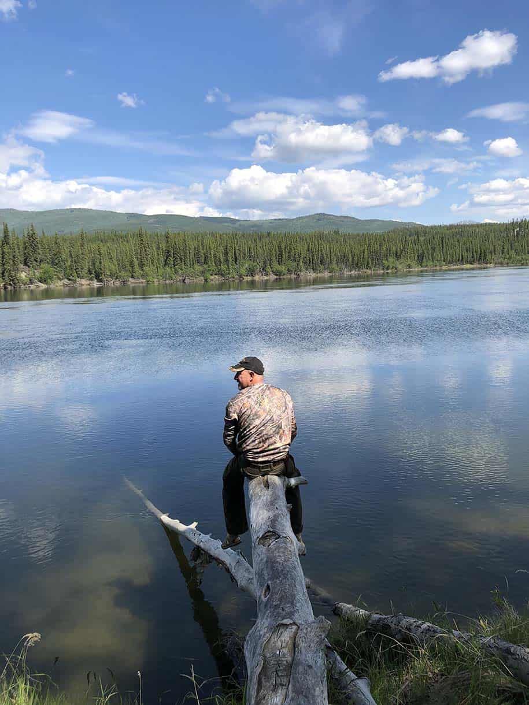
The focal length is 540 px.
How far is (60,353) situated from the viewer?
29.2m

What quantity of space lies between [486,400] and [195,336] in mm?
21853

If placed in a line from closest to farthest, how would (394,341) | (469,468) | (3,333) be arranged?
(469,468), (394,341), (3,333)

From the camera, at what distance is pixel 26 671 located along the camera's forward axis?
607cm

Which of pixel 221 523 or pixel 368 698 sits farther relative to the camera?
pixel 221 523

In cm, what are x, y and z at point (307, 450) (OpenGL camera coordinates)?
(102, -233, -1278)

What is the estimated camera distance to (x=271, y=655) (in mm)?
3928

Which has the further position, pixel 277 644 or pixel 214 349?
pixel 214 349

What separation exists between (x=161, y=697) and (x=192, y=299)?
248 ft

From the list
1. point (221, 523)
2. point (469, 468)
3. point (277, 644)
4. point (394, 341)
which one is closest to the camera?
point (277, 644)

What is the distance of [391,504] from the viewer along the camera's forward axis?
386 inches

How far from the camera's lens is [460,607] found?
6.76 metres

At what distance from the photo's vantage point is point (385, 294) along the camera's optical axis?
69.0m

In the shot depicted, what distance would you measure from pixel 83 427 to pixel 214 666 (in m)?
10.6

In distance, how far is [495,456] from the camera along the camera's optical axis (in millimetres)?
11906

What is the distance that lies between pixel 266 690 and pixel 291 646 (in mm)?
354

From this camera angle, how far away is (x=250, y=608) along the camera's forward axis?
7.18 metres

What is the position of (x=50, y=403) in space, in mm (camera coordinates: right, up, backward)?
(-7356, -1740, -18516)

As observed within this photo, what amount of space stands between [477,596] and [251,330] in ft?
101

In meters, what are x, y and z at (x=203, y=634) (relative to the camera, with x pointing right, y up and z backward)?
(-0.75, -3.51, -6.68)

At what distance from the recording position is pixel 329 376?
20.8 metres

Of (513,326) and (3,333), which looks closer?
(513,326)

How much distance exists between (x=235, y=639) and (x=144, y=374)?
57.1 ft
